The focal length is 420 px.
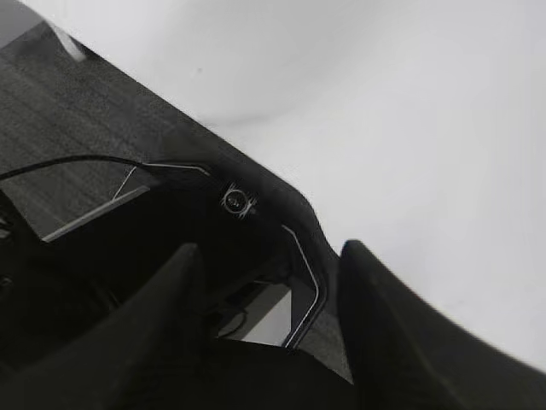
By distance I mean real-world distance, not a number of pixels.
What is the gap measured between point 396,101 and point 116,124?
3.164 ft

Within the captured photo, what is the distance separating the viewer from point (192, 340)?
0.350ft

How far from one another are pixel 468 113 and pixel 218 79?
17.5 cm

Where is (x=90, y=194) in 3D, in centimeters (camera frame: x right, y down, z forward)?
(-47.7, 1.3, 109.3)

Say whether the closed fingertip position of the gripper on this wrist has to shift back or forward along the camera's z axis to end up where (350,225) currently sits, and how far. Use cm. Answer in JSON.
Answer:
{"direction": "forward", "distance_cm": 16.5}

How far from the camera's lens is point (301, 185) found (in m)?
0.295

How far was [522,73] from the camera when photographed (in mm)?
268

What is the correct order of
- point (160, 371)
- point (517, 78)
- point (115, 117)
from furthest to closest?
point (115, 117)
point (517, 78)
point (160, 371)

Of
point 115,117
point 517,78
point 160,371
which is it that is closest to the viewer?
point 160,371

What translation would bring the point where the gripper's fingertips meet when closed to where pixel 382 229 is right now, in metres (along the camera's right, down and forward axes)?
(0.074, 0.001, 0.161)

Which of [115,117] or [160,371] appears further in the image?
[115,117]

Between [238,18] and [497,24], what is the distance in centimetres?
17.6

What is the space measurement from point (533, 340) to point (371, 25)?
0.229 m

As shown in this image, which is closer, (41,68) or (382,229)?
(382,229)

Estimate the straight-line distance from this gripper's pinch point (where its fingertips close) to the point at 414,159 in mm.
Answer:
190

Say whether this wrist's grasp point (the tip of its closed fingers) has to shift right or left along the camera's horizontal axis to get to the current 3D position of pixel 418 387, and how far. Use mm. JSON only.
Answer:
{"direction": "right", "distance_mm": 22}

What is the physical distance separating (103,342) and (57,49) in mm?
1288

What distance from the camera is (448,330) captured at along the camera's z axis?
0.076m

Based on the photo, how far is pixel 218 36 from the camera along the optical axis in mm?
315

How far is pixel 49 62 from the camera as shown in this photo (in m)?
1.160

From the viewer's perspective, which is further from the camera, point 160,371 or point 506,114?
point 506,114

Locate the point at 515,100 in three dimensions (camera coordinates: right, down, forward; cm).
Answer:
(15.3, -5.7, 26.8)

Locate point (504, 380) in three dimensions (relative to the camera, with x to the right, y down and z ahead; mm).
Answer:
(32, 27, 59)

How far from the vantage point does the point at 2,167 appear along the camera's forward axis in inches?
45.98

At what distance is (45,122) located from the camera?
114.7 centimetres

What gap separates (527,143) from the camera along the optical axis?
10.47 inches

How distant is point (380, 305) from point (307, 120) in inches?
8.82
